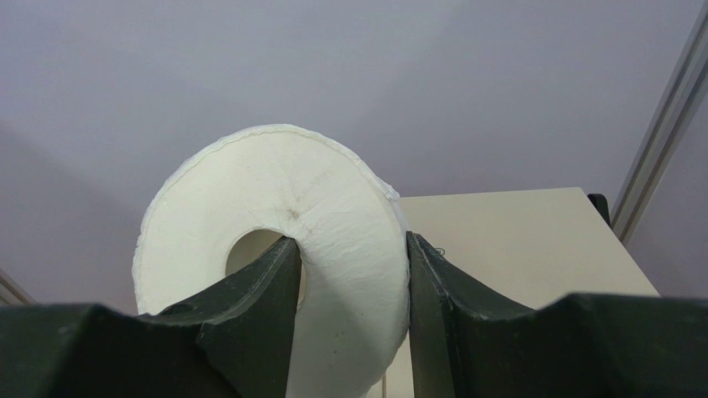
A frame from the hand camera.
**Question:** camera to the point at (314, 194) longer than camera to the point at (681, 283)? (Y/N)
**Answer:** N

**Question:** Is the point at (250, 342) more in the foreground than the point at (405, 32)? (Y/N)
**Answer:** Y

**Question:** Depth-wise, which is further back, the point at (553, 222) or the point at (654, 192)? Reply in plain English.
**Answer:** The point at (654, 192) is further away.

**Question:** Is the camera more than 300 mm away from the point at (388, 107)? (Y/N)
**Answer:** Y

